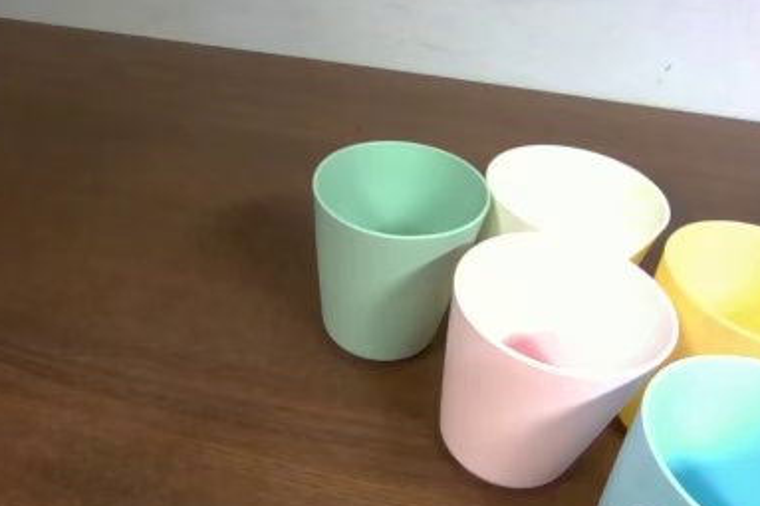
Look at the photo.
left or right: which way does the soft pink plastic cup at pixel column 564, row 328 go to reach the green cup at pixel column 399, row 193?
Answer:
left
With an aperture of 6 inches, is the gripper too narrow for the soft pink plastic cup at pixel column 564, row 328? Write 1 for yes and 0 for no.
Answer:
0
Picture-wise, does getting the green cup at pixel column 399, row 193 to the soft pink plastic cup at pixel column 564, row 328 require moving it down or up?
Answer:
down
